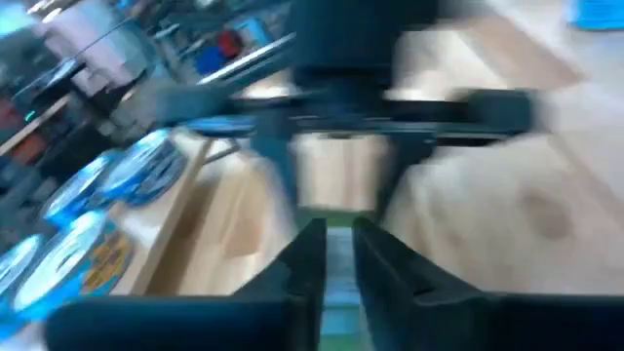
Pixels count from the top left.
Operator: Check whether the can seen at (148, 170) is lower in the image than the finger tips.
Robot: no
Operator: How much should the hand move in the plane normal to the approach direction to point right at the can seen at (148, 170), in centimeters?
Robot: left by 16.9 centimeters / down by 4.0 centimeters
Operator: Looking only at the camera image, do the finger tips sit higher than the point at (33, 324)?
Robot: yes
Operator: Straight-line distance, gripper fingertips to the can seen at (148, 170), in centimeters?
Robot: 25.5 centimeters
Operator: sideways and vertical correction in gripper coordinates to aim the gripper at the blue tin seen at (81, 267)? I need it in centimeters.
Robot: left by 17.6 centimeters / down by 8.0 centimeters
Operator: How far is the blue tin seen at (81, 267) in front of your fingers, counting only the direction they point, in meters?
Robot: 0.090 meters
